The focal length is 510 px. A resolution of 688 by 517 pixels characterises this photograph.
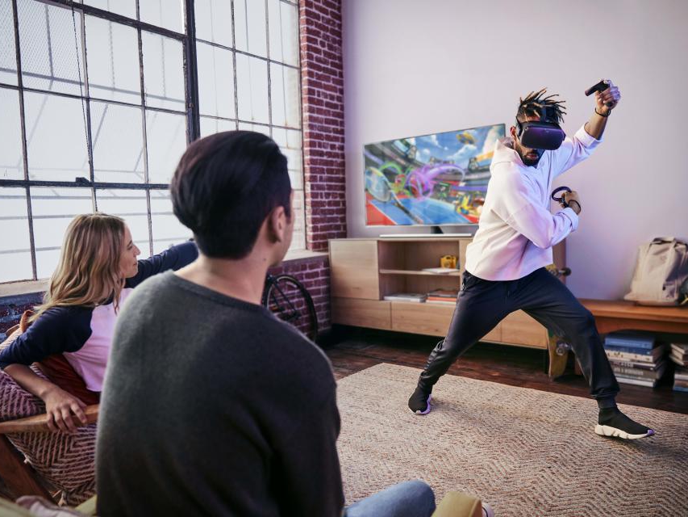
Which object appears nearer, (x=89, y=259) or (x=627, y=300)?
(x=89, y=259)

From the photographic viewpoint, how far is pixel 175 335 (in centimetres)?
66

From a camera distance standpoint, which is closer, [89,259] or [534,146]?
[89,259]

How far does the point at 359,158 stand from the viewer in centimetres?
489

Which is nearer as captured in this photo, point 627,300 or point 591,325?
point 591,325

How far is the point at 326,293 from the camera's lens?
459 cm

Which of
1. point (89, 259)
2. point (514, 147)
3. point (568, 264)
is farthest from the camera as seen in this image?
point (568, 264)

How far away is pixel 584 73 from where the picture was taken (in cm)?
369

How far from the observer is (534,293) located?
2.50 meters

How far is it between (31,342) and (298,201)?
3.42 m

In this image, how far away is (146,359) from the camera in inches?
26.5

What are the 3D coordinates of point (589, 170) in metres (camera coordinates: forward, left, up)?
(3.71, -1.74, 0.62)

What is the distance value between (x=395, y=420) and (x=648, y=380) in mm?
1650

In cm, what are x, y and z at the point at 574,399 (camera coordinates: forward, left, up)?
(296, -131, -80)

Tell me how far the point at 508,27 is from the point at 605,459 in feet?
10.4

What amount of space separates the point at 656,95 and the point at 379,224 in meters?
2.19

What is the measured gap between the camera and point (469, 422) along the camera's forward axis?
2674 millimetres

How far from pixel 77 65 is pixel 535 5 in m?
3.23

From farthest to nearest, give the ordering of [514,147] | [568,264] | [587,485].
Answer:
[568,264]
[514,147]
[587,485]

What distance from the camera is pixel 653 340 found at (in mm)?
3255

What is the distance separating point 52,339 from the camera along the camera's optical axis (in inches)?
56.5

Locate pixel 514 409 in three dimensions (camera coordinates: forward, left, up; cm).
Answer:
(284, -93, -82)

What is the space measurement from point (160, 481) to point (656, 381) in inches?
132
